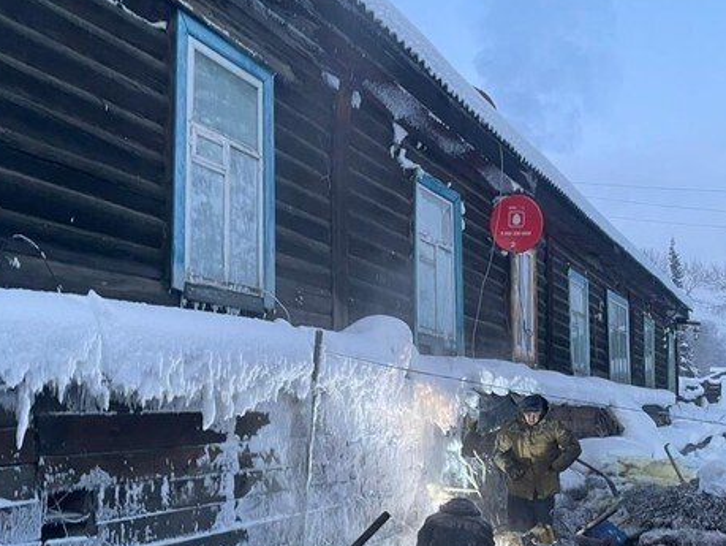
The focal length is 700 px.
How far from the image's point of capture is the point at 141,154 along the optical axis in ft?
13.6

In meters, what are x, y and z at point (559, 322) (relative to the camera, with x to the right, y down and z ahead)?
(3.25, 0.82, 11.44)

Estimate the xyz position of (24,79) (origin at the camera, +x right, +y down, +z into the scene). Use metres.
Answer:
(-1.66, -0.94, 3.53)

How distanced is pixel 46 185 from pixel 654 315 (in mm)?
19139

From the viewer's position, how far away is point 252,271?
4.87m

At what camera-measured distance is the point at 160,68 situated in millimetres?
4361

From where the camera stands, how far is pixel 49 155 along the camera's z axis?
141 inches

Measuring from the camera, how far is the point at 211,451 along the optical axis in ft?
13.4

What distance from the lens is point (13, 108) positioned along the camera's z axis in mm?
3458

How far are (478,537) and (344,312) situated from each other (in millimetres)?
2112

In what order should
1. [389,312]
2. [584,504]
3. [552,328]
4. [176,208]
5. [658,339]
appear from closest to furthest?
[176,208], [389,312], [584,504], [552,328], [658,339]

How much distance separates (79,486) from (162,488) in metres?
0.53

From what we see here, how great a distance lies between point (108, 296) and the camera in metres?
3.80

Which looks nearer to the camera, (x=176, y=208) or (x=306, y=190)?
(x=176, y=208)

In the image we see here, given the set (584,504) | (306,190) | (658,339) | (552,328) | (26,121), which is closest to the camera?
(26,121)

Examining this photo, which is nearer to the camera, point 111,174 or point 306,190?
point 111,174

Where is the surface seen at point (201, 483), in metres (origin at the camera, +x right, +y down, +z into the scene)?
(-0.94, 1.23, 3.97)

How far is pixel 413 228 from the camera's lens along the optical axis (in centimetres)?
724

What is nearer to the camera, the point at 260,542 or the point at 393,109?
the point at 260,542

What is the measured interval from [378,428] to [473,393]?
2.04m

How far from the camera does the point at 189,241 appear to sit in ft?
14.4

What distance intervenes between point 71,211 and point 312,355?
1.76 meters

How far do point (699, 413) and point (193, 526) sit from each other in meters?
24.0
